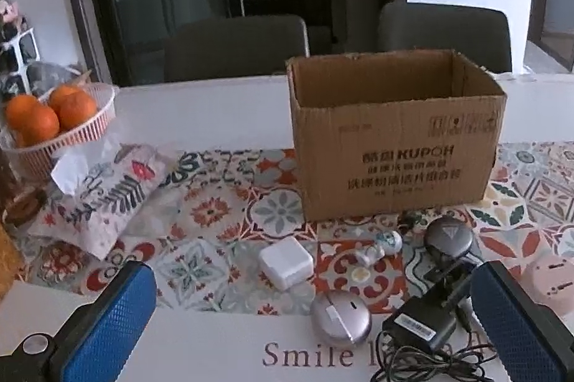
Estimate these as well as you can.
Input: If this camera image were flipped horizontally twice, which side of the floral tissue pouch would the white power adapter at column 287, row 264 be on: right or left?
Output: Right
Input: If someone who confuses left with right were asked to point at the object on the right here, which would they point at, the white power adapter or the floral tissue pouch?
Output: The floral tissue pouch
Input: A vertical line starts at the photo's centre and slides sideways. To reach a side edge without ever crossing the white basket at column 35, row 160, which way should it slide, left or right?
Output: Right
Input: Sweeping upward from the bottom border of the picture, would the floral tissue pouch be reached after the white power adapter?
Output: Yes
Input: Shooting from very close at one fixed distance, which of the cardboard box at column 391, row 132 or the white power adapter would need more photos stitched together to cover all of it?
Output: The cardboard box
